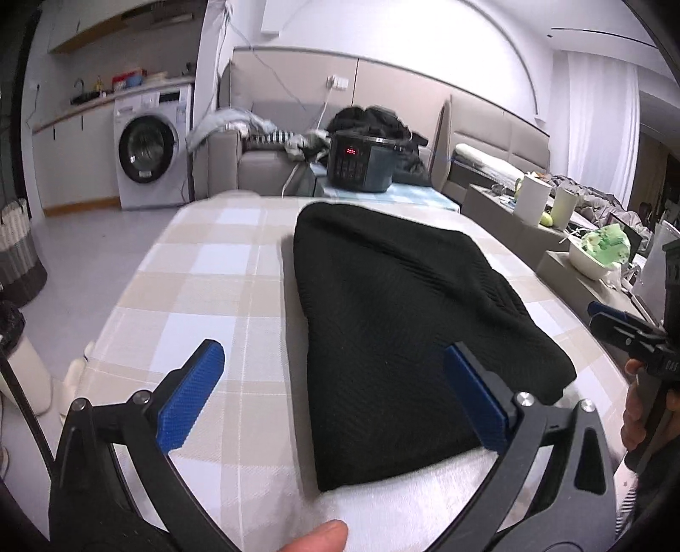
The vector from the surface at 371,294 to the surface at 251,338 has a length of fifteen centimetres.
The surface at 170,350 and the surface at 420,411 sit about twenty-five centimetres from each other.
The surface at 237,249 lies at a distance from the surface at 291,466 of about thirty-four centimetres.
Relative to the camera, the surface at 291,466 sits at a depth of sixteen centimetres.
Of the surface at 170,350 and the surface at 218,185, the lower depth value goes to the surface at 170,350.
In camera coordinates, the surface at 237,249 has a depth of forty-two centimetres.
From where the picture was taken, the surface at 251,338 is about twenty-six centimetres away.
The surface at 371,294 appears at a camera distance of thirty-one centimetres.
